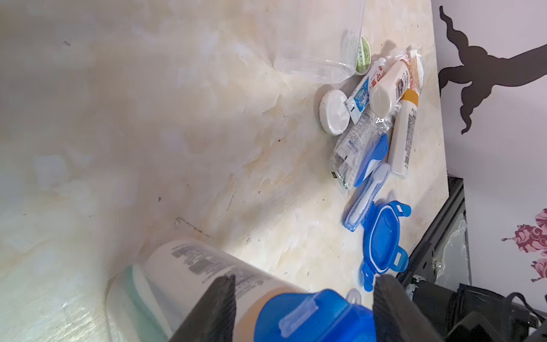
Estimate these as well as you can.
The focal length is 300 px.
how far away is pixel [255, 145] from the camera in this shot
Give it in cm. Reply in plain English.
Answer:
In camera coordinates, pixel [255, 145] has a depth of 26.0 centimeters.
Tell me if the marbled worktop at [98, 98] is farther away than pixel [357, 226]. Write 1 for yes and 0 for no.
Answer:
0
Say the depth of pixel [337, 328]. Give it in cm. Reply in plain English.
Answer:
The z-distance from the camera to pixel [337, 328] is 10.7 centimeters.
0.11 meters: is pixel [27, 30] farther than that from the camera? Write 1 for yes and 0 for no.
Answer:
1
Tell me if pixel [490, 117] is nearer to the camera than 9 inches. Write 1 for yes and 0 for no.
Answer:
0
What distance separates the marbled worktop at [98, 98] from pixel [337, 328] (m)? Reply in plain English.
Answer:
The Euclidean distance from the marbled worktop at [98, 98] to pixel [337, 328] measures 0.166 meters.
